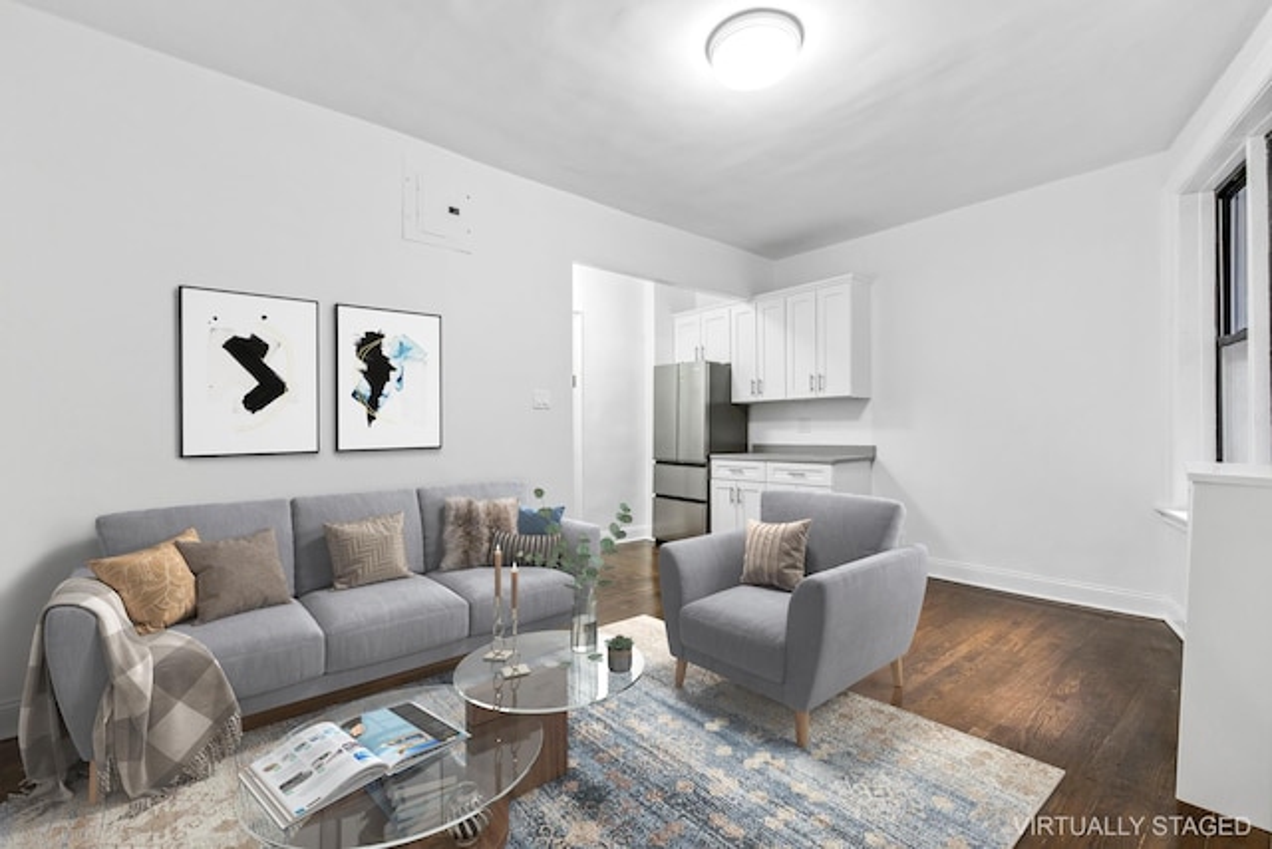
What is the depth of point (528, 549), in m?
3.188
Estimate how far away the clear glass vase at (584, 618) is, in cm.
220.5
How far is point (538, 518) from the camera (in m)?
3.301
